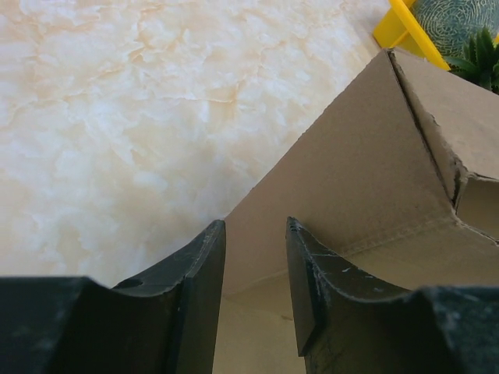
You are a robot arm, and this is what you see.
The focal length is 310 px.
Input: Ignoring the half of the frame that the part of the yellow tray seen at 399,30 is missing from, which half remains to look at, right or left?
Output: right
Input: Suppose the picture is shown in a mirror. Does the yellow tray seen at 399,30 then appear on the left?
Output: yes
